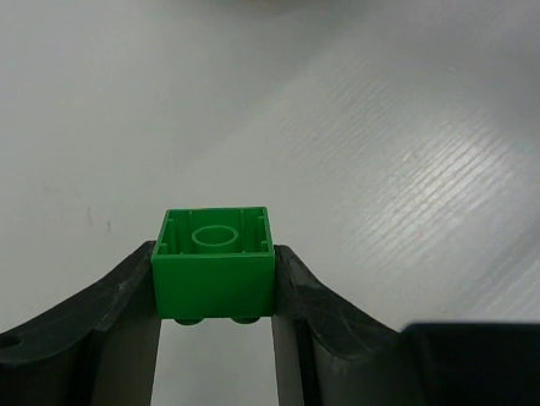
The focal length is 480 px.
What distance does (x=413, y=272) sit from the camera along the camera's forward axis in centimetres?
27.2

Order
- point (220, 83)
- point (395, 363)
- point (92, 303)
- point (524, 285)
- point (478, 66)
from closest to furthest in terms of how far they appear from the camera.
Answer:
point (395, 363), point (92, 303), point (524, 285), point (478, 66), point (220, 83)

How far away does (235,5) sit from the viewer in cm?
31.5

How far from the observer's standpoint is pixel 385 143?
0.285 m

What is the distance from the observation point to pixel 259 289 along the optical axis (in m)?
0.128

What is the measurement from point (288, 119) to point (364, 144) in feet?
0.159

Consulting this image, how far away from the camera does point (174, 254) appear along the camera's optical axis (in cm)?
13.6

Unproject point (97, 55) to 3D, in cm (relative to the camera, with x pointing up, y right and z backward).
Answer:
(10.4, -12.2, -32.7)

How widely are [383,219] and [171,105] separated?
152 mm

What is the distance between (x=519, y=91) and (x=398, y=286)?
5.10 inches

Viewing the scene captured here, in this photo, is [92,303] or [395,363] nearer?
[395,363]

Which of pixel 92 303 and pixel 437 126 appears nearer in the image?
pixel 92 303

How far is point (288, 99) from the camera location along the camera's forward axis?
29.9 centimetres

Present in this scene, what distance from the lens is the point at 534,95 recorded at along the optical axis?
276 mm

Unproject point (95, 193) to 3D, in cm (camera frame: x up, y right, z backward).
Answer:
(0.6, -11.6, -31.1)

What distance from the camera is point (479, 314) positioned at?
0.264 m

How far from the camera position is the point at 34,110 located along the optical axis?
1.077 ft

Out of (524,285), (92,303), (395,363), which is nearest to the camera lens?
(395,363)

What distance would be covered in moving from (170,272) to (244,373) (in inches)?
6.93

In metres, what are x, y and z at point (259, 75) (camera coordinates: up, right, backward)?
(0.081, -0.007, -0.305)

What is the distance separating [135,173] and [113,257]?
5.7 centimetres

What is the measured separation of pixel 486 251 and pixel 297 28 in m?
0.174

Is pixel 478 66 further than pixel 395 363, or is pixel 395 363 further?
pixel 478 66
